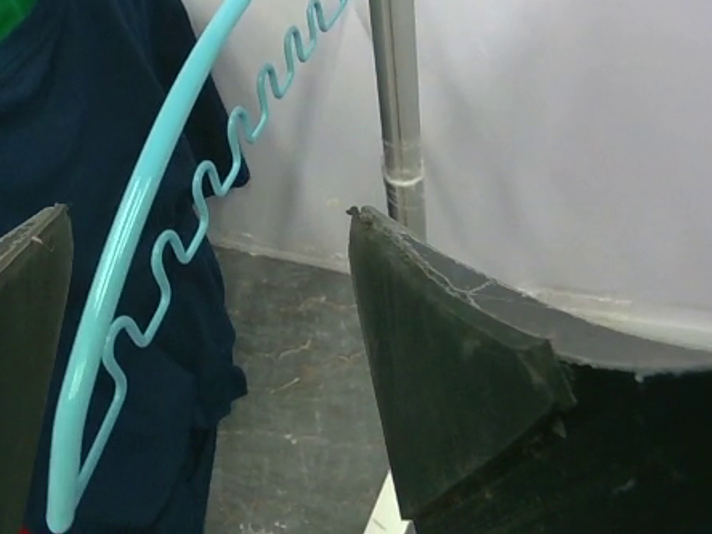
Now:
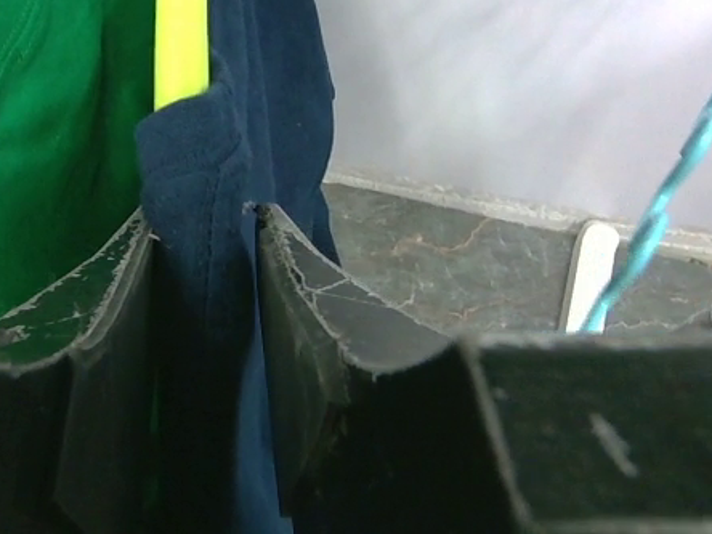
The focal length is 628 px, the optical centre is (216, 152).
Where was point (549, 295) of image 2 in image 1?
hidden
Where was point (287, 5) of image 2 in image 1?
[91, 71]
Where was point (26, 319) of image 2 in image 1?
on the gripper
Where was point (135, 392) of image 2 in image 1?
on the gripper
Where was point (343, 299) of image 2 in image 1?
on the gripper
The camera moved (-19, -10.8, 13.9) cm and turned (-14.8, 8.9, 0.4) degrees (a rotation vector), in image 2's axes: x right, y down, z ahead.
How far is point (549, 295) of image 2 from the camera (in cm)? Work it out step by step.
Same point in image 1: hidden, so can't triangulate
Depth by eye ≈ 57.2 cm
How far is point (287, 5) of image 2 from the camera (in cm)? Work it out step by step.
Same point in image 1: (91, 71)
Lens distortion: small
With the camera's turn undone = (91, 71) rotated by (14.8, -8.9, -0.4) degrees = (-30, -111)
Shift in x = -30 - 287 = -317 px
Pixels from centre = -30 - 216 = -246 px
Depth = (focal length * move right - pixels from centre * move ahead) / shift = (628 * (-19) - (-246) * 13.9) / (-317) = (-11932 - (-3419.4)) / (-317) = -8512.6 / (-317) = 26.9 cm
